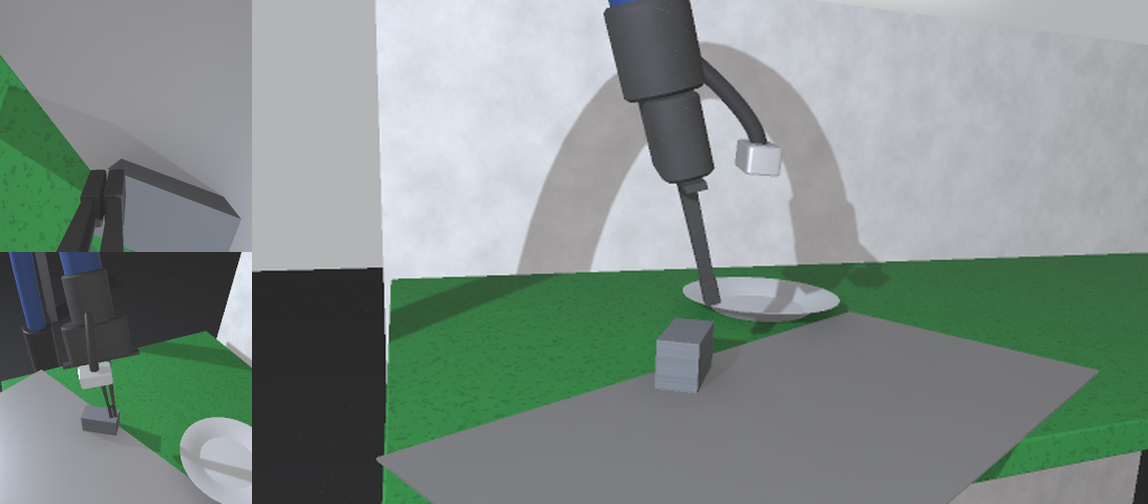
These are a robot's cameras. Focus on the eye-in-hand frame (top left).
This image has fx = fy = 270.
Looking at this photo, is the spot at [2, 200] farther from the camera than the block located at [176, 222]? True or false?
True.

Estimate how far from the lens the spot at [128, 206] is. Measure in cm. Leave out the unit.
13.5

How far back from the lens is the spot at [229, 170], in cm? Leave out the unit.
16.7

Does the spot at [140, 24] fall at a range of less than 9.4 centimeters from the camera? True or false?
False.

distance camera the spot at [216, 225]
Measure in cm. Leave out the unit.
12.8

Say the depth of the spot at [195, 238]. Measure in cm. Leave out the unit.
13.0

